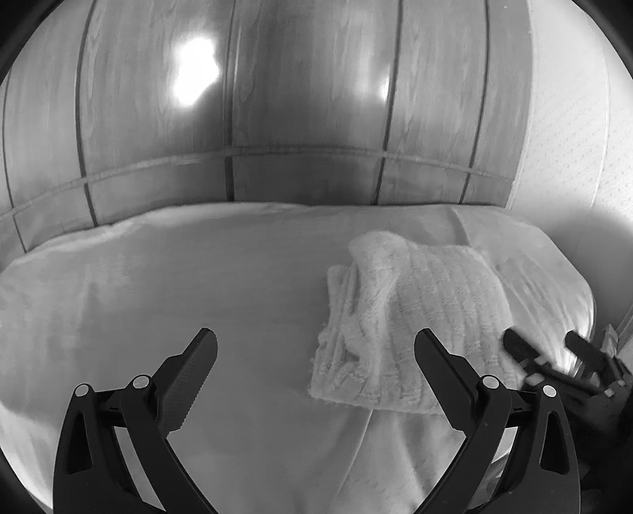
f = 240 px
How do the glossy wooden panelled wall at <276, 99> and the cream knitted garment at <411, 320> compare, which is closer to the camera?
cream knitted garment
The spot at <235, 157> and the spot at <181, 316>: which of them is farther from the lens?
spot at <235, 157>
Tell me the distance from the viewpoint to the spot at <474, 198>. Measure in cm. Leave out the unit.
81.1
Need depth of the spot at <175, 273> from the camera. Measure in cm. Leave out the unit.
34.7
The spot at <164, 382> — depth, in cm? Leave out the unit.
6.5
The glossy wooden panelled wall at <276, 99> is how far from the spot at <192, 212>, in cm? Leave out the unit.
31.8
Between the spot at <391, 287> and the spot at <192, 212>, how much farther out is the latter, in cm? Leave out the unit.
24.5
